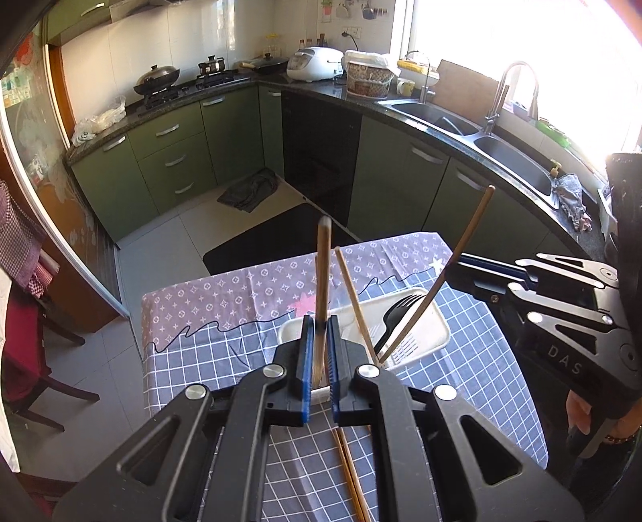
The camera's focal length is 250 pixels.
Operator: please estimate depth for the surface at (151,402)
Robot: Estimated at 26.5 cm.
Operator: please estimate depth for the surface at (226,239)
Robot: Estimated at 143.4 cm.
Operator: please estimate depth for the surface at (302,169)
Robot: Estimated at 143.1 cm.
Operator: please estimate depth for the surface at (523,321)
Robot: Estimated at 8.6 cm.
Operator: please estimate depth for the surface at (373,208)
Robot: Estimated at 111.9 cm.
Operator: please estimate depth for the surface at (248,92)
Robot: Estimated at 126.1 cm.
